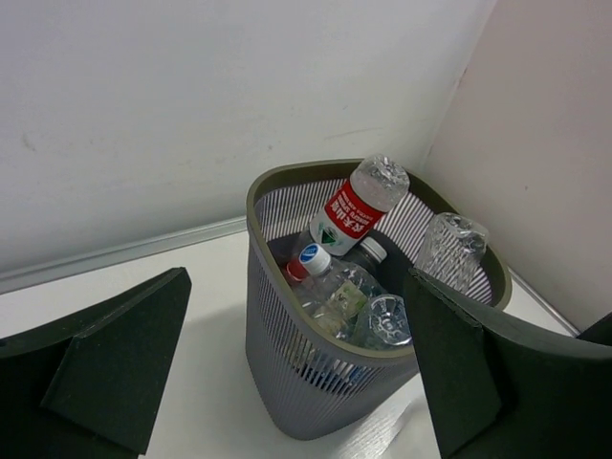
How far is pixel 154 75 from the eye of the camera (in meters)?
0.550

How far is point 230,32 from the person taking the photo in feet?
1.859

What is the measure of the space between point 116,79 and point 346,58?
40.5 centimetres

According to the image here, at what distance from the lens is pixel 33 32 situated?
17.65 inches

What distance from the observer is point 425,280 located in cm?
12.5

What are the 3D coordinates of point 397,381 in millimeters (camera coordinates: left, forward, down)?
(-99, 420, 170)

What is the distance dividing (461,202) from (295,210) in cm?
68.7

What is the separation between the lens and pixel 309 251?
43.3 cm

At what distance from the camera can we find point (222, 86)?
2.022ft

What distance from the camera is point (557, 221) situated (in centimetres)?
81.8

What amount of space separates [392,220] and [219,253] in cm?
34.9

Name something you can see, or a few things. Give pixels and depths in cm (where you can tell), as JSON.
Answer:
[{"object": "clear bottle", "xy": [449, 249]}, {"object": "blue-capped bottle", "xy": [325, 277]}, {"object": "red-white labelled bottle", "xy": [359, 206], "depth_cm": 42.1}, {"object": "bin", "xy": [287, 383], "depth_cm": 41.0}]

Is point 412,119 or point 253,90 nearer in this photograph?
point 253,90

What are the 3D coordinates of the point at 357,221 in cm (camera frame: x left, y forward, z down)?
(-5.5, 43.3, -1.0)

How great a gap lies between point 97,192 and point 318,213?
40.2cm

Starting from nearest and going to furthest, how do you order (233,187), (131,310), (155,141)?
1. (131,310)
2. (155,141)
3. (233,187)

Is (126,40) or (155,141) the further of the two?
(155,141)

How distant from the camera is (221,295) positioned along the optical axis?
25.53 inches
